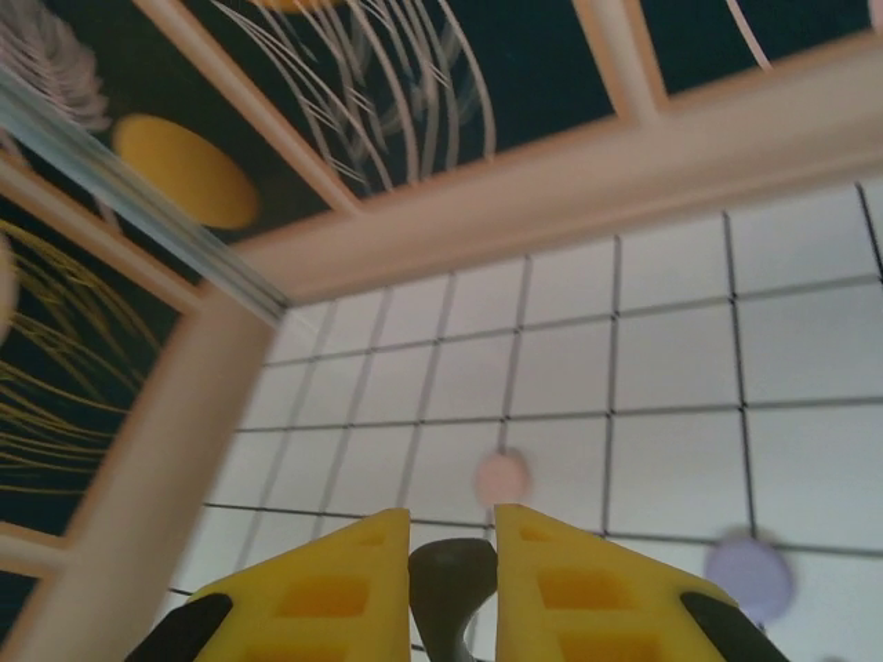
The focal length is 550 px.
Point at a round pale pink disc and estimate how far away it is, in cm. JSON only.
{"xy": [501, 476], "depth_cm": 46.7}
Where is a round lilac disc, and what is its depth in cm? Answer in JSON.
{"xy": [742, 566], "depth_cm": 34.5}
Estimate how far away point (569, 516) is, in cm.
43.1
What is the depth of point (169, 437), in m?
0.719
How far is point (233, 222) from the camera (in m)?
0.742
